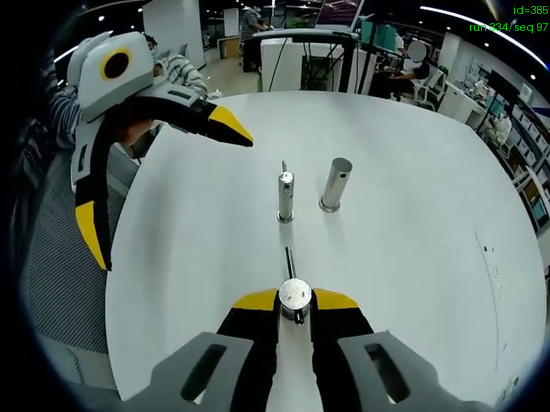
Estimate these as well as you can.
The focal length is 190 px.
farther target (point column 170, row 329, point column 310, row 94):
point column 310, row 94
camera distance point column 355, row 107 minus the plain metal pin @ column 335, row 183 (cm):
18.8
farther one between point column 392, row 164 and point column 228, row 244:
point column 392, row 164
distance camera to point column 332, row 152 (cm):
26.3
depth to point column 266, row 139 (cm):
28.4
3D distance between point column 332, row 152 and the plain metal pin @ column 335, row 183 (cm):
11.3
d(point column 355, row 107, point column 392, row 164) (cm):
19.2
